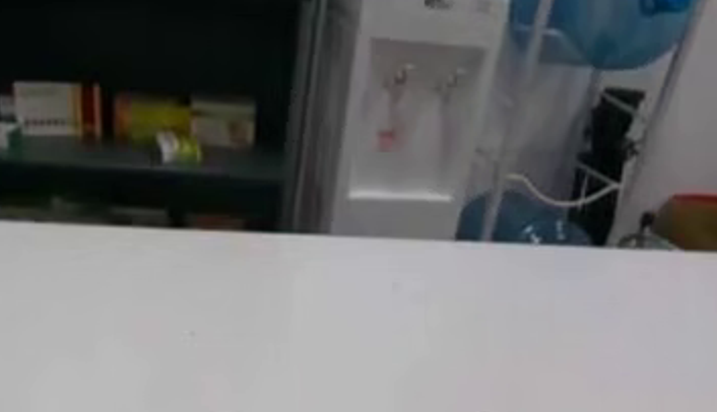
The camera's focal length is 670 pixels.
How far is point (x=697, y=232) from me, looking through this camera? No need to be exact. 1903 millimetres
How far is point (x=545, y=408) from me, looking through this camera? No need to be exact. 337 millimetres
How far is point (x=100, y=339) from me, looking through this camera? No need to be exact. 332 millimetres
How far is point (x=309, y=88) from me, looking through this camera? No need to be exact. 1530 millimetres
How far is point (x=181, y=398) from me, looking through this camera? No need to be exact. 302 millimetres
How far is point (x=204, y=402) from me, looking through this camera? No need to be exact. 302 millimetres
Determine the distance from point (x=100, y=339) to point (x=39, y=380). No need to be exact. 39 millimetres
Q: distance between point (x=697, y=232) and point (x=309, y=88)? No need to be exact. 1175 millimetres
